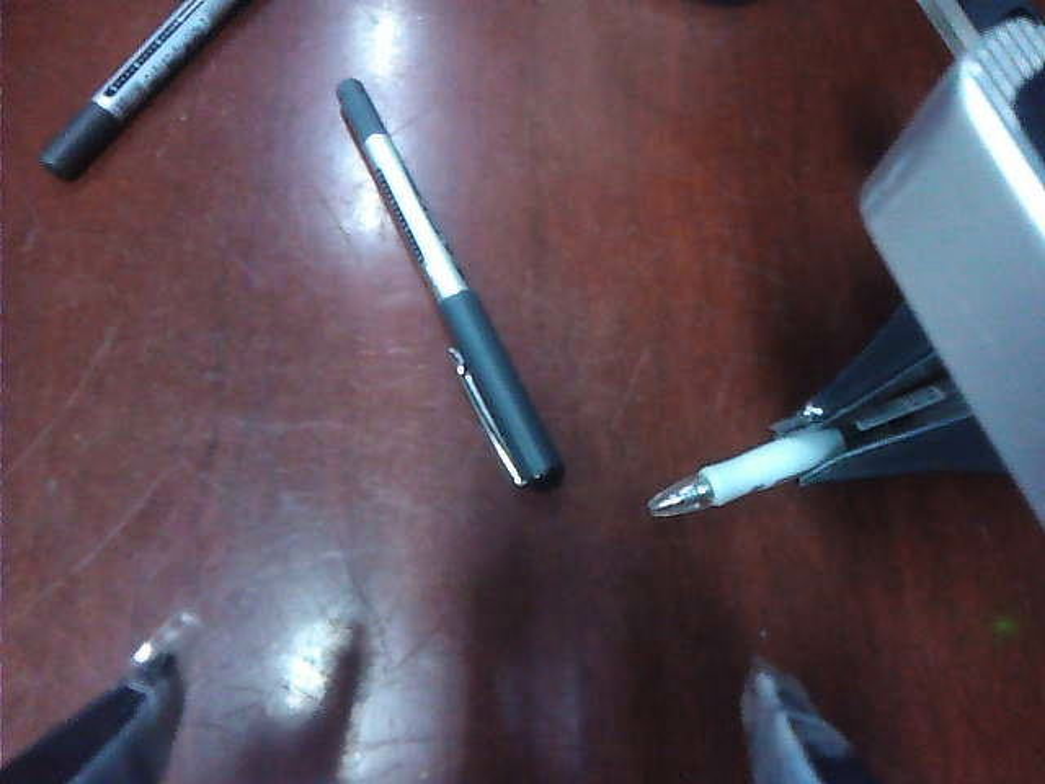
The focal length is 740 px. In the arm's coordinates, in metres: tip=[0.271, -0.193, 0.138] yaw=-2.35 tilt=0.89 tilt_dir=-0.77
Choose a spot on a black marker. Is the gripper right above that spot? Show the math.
Black marker: at (449, 286)
Going straight down, the gripper lands at: (498, 693)
Offset right in the picture ≈ -0.018 m
Offset up in the picture ≈ 0.106 m
Picture right, in the arm's axes = (cos(yaw), sin(yaw)) = (cos(-2.35), sin(-2.35)) = (-0.703, -0.711)
Picture up, in the arm's axes = (-sin(yaw), cos(yaw)) = (0.711, -0.703)
Move = offset right · picture right + offset up · picture up = -0.018 · (-0.703, -0.711) + 0.106 · (0.711, -0.703) = (0.088, -0.062) m
Target = tip + move = (0.271, -0.193) + (0.088, -0.062) = (0.359, -0.255) m
Distance to move = √(0.088² + (-0.062)²) = 0.108 m
Lined up (within 0.02 m)? 0.108 ≥ 0.02, so no
